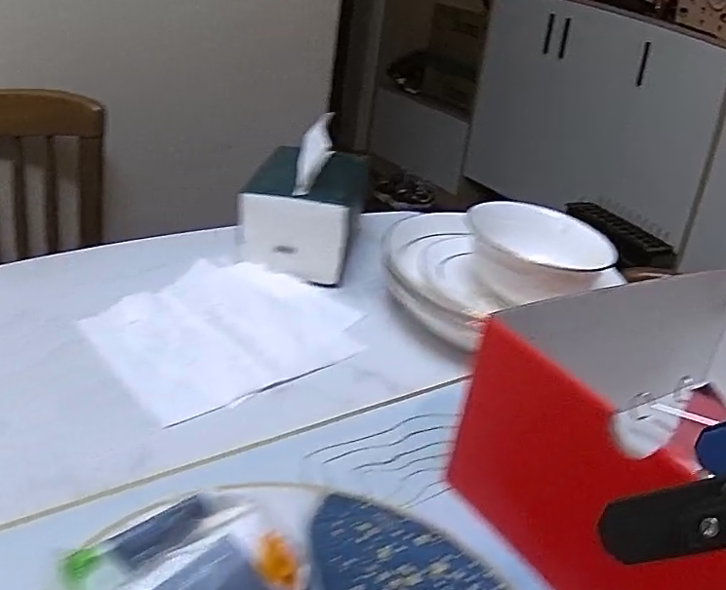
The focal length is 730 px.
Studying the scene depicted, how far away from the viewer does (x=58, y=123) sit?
104.5cm

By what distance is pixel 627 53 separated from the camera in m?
2.138

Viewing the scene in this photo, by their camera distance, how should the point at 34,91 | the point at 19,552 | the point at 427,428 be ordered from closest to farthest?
the point at 19,552 < the point at 427,428 < the point at 34,91

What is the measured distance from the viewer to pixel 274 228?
58.0 cm

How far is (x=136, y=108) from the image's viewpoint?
1218 mm

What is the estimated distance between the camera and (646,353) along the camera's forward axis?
1.552 feet

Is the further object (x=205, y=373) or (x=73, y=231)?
(x=73, y=231)

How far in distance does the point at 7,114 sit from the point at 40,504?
877 millimetres

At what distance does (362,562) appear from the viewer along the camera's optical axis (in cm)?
34.4

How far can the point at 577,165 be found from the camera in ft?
7.801

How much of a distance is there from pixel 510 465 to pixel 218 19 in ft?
3.615

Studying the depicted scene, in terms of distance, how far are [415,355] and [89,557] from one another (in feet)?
1.013

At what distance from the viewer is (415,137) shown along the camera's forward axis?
306.0cm

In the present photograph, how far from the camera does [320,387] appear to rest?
474 millimetres

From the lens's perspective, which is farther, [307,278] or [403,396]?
[307,278]

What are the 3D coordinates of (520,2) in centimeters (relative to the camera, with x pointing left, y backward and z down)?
(-56.0, -244.8, -106.9)

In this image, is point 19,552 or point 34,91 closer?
point 19,552

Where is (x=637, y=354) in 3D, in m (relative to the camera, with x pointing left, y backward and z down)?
(-0.184, -0.467, 0.035)

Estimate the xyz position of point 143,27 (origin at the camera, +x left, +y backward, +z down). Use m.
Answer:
(0.362, -1.158, -0.470)

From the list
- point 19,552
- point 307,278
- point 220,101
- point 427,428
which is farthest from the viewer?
point 220,101

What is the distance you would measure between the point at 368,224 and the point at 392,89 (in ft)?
8.262

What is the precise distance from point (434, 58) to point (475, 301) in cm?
256.6

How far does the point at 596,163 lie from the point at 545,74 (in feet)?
1.216
